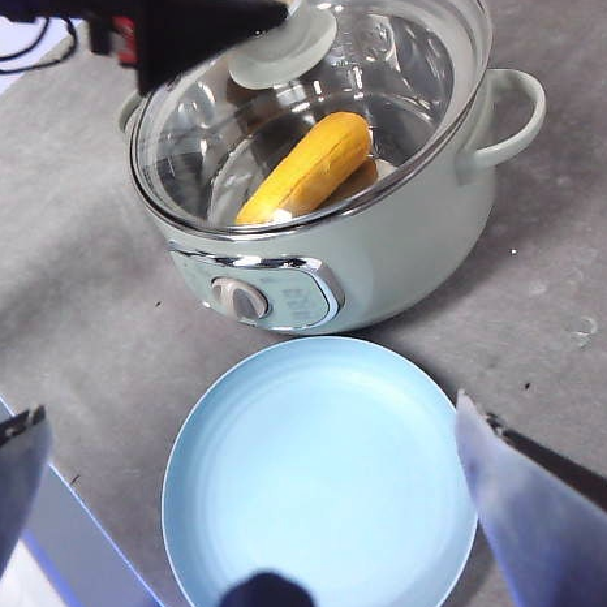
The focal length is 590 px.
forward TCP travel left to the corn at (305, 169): 31.3 cm
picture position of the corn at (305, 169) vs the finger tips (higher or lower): Higher
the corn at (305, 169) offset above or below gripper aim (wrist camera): Up by 1.3 cm
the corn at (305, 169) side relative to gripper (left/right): Right
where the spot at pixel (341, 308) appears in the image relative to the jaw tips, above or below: Above
